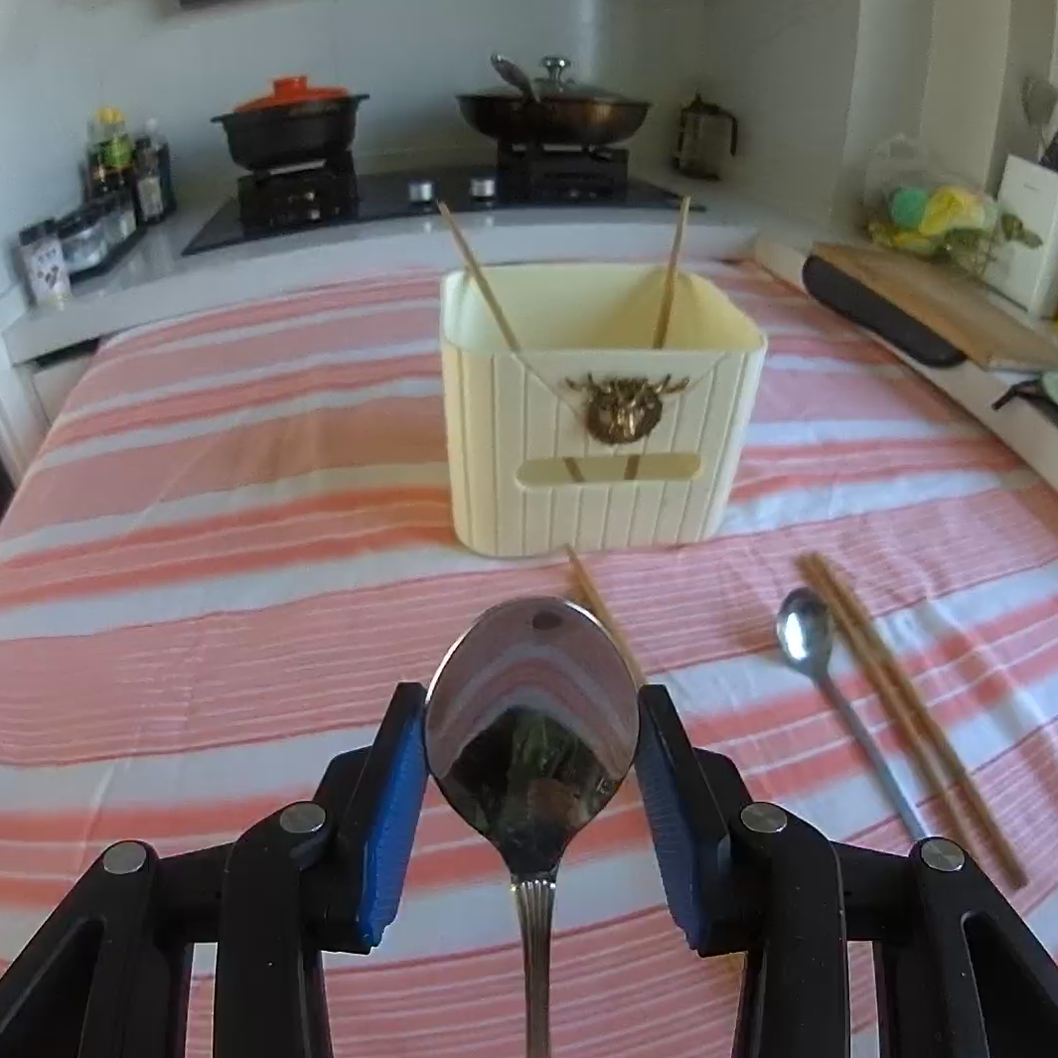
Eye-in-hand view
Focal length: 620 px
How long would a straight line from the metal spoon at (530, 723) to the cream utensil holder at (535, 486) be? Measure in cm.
Approximately 22 cm
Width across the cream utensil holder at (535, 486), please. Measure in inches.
Approximately 6 in
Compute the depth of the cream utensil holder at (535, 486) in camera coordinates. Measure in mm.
Approximately 312 mm
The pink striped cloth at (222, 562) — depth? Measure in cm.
Approximately 33 cm
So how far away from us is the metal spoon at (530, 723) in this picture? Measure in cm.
Approximately 10 cm
